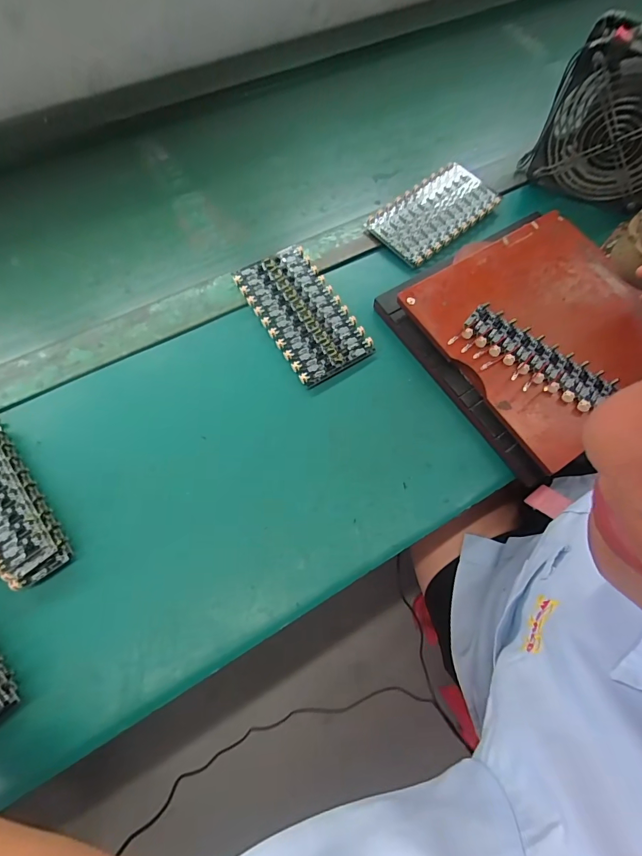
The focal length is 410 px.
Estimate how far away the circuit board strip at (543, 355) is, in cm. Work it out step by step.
Endpoints: (463, 324), (599, 404)
True size ~ 15.1 cm
Size in the image = sqrt((599 - 463)**2 + (404 - 324)**2) = 158 px
Depth = focal length * true size / size in the image = 410 * 15.1 / 158 = 39.2 cm
